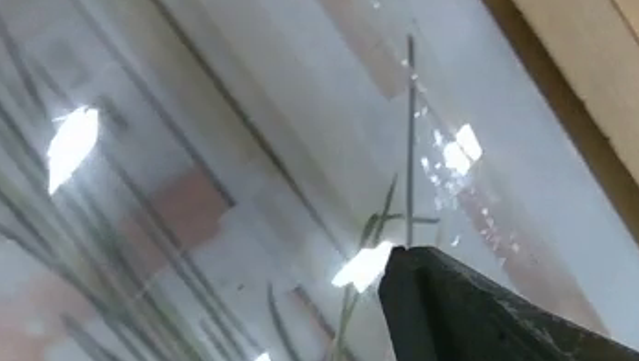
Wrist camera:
- Along the viewing direction, how far away is pixel (236, 151), in cm? A rough figure will do. Digits only.
= 18
- depth of pixel (498, 295)
(in cm) A rough figure will do. Digits only.
= 12
- Depth estimate for pixel (638, 229), please. (in cm) A rough figure will do. Digits only.
= 20
- Estimate how far from the lens pixel (417, 11) is. (in cm) A rough figure will do. Digits only.
= 17
- How far are pixel (498, 295) and pixel (638, 229) from each other, in cm? A rough figure will do. Digits only.
= 9
- i need the depth for pixel (107, 244)
(in cm) A rough figure will do. Digits only.
= 18
- how far away is pixel (417, 11) from pixel (186, 183)
(in cm) A rough figure will do. Digits only.
= 6
